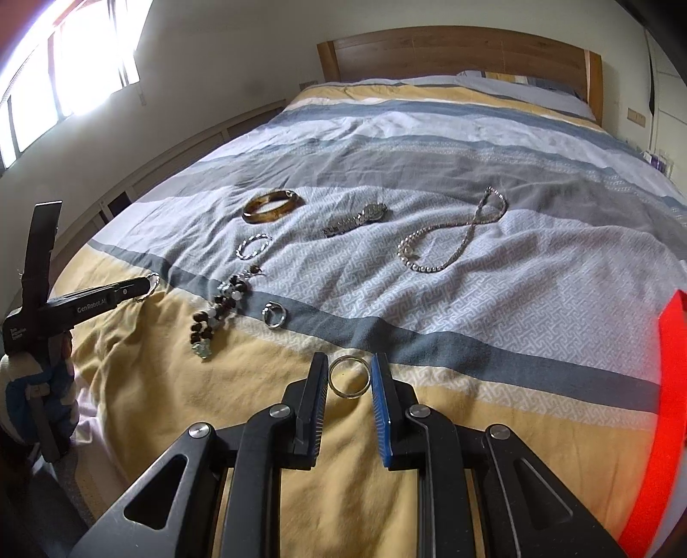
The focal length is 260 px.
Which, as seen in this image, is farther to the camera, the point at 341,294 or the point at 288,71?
the point at 288,71

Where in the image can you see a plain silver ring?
(349, 377)

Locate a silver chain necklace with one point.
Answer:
(455, 236)

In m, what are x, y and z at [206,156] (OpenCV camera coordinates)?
(-0.529, -0.503, 0.781)

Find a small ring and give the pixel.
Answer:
(274, 314)

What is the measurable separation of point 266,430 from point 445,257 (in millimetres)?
184

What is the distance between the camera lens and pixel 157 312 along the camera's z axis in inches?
8.50

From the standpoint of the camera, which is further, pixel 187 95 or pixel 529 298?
pixel 187 95

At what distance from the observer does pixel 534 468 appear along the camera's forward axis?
0.144ft

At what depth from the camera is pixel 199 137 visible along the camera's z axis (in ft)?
4.022

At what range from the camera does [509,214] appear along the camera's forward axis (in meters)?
0.228

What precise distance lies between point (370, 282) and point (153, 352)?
0.649 ft

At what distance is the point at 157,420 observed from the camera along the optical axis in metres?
0.132

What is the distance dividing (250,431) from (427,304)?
14.0cm

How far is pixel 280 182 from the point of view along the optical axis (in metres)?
0.378

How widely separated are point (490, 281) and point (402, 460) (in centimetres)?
15.5

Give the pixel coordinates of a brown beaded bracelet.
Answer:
(219,309)

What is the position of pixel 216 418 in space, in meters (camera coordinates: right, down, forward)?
(-0.082, 0.078, 0.135)

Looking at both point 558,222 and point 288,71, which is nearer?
point 558,222

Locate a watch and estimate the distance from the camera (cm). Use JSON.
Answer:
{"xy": [357, 219], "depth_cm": 26.1}

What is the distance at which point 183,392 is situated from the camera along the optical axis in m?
0.151

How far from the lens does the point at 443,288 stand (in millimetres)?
180
